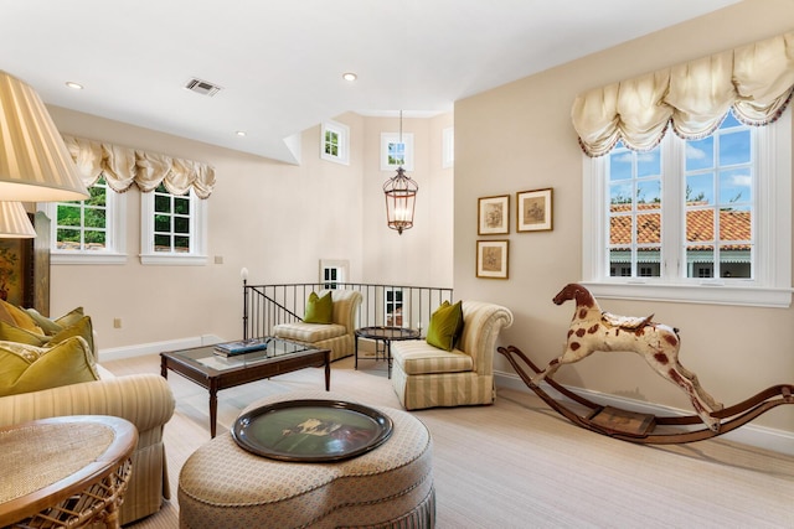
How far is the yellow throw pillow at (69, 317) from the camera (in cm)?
266.6
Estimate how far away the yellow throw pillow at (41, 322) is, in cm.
259.8
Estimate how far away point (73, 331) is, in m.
2.085
